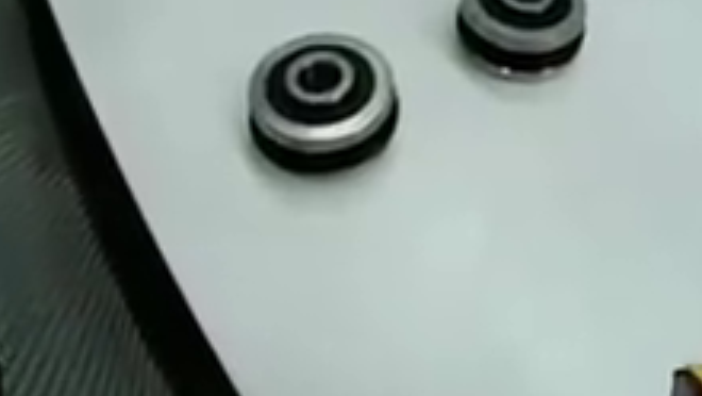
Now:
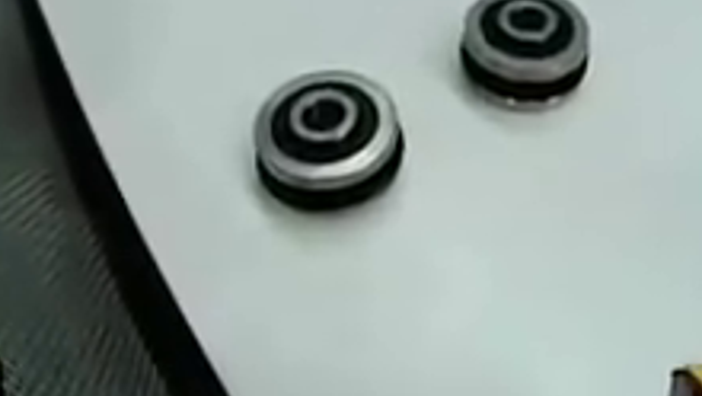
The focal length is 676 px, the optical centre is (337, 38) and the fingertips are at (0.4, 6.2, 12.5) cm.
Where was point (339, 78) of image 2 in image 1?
[336, 40]
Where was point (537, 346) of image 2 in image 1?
[530, 324]
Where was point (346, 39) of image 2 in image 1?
[340, 6]
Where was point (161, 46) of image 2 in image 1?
[154, 4]
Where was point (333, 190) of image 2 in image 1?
[327, 152]
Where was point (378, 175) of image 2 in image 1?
[372, 139]
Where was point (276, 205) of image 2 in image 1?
[268, 167]
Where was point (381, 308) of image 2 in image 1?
[372, 279]
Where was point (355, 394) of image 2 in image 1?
[346, 365]
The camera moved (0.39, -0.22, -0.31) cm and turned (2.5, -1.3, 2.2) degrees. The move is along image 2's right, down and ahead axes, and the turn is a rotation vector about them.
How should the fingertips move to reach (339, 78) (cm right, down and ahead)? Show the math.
Same point in image 1: (336, 40)
Lens distortion: small
With the camera's turn undone = (336, 40) rotated by (-2.5, 1.3, -2.2) degrees = (352, 69)
Disparity in x = 352 − 339 = 13 px
Pixels from centre = 352 − 337 = 15 px
Depth = (focal length × move right − pixels from centre × move ahead) / disparity = (676 × 0.39 − 15 × (-0.31)) / 13 = (263.64 − (-4.65)) / 13 = 268.29 / 13 = 20.6 cm
Right of the camera = (x − centre x) × depth / focal length = (339 − 337) × 20.6 / 676 = 0.1 cm
Down from the camera = (y − centre y) × depth / focal length = (78 − 38) × 20.6 / 676 = 1.2 cm
From the fingertips = (right, down, depth) − fingertips = (0.1, 1.2, 20.6) − (0.4, 6.2, 12.5) = (-0.3, -5.0, 8.1) cm
Would the fingertips close on that exact spot? no
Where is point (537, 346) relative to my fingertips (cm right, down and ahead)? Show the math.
Same point in image 1: (530, 324)
Lens distortion: too large to triangulate
Depth ≈ 15.3 cm
Right of the camera ≈ 5.1 cm
Down from the camera ≈ 7.8 cm
From the fingertips = (right, down, depth) − fingertips = (5.1, 7.8, 15.3) − (0.4, 6.2, 12.5) = (4.7, 1.6, 2.8) cm
Would the fingertips close on that exact spot? no
